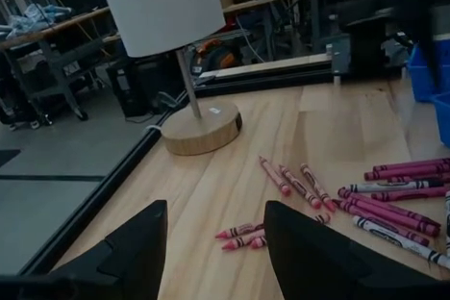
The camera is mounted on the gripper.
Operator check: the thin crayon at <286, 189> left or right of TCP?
Measured against the claw, the thin crayon at <286, 189> lies right.
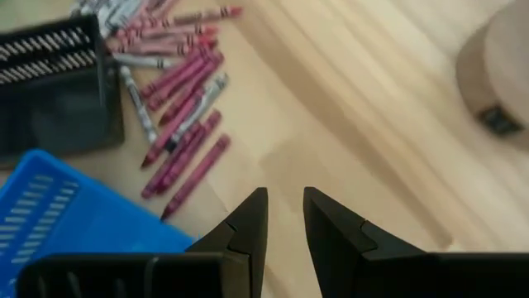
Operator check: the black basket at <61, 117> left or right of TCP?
Measured against the claw, the black basket at <61, 117> lies left.
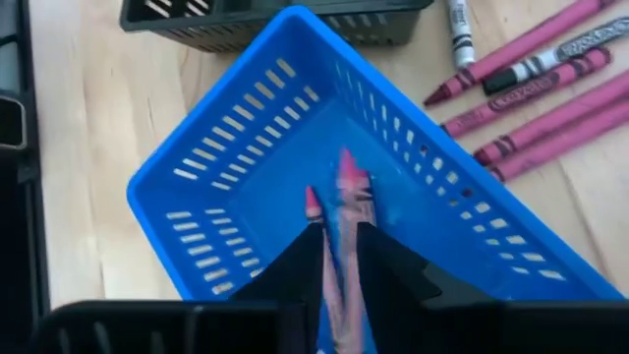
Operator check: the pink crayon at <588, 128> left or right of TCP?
Measured against the claw, the pink crayon at <588, 128> lies right.
